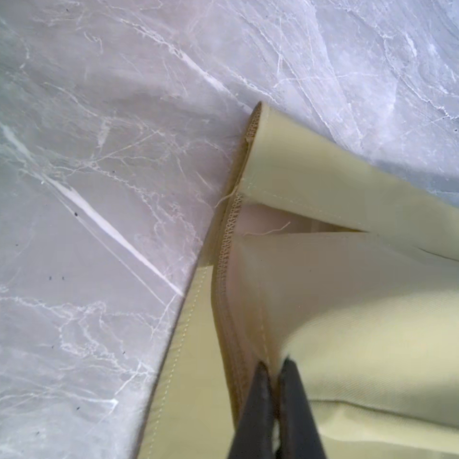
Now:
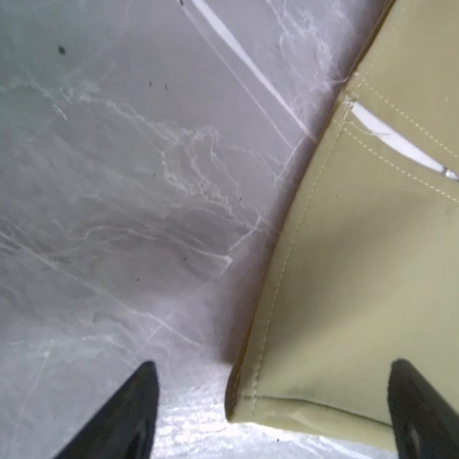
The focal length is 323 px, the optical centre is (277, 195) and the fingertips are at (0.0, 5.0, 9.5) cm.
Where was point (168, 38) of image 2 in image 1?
[65, 241]
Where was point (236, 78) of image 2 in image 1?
[120, 261]
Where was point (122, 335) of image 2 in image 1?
out of view
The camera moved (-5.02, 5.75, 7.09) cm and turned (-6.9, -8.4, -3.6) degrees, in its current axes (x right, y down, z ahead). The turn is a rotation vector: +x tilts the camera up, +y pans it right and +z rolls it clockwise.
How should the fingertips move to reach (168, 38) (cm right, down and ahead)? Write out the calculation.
Match in image 1: (65, 241)
Lens distortion: small, but non-square pixels can throw off triangulation
Depth by eye ~ 13.8 cm
Right of the camera ~ -4.7 cm
Down from the camera ~ -6.3 cm
Offset = (right, down, depth) - fingertips = (-4.7, -6.3, 13.8) - (0.0, 5.0, 9.5) = (-4.7, -11.3, 4.3) cm
Between the fingers? no
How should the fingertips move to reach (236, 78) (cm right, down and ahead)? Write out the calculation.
Match in image 1: (120, 261)
Lens distortion: small, but non-square pixels can throw off triangulation
Depth by eye ~ 14.6 cm
Right of the camera ~ -1.9 cm
Down from the camera ~ -5.0 cm
Offset = (right, down, depth) - fingertips = (-1.9, -5.0, 14.6) - (0.0, 5.0, 9.5) = (-1.9, -10.0, 5.1) cm
Between the fingers? no
